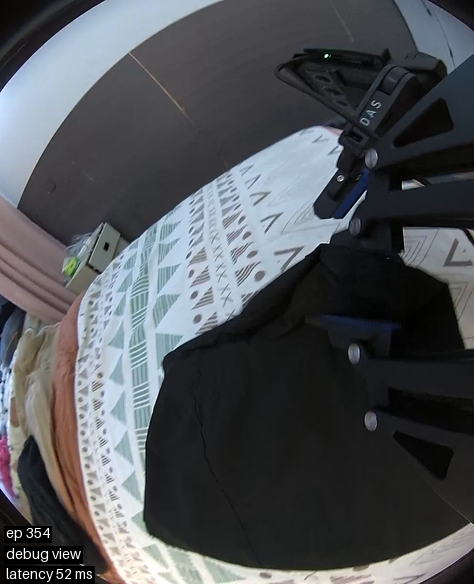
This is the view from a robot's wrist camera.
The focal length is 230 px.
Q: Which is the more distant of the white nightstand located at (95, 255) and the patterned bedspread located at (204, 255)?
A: the white nightstand
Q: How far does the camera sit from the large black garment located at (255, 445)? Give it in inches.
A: 6.1 in
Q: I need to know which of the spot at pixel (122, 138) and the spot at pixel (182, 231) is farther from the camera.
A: the spot at pixel (122, 138)
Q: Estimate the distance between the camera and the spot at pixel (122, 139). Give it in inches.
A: 36.5 in
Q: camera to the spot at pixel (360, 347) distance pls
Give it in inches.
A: 2.8 in
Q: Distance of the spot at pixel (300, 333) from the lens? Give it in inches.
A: 7.2 in
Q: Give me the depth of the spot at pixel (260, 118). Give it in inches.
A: 41.0 in
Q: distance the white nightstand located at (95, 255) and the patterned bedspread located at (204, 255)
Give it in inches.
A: 45.9 in
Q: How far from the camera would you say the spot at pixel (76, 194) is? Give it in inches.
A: 42.3 in
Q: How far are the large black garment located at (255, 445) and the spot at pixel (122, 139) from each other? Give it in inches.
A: 58.8 in
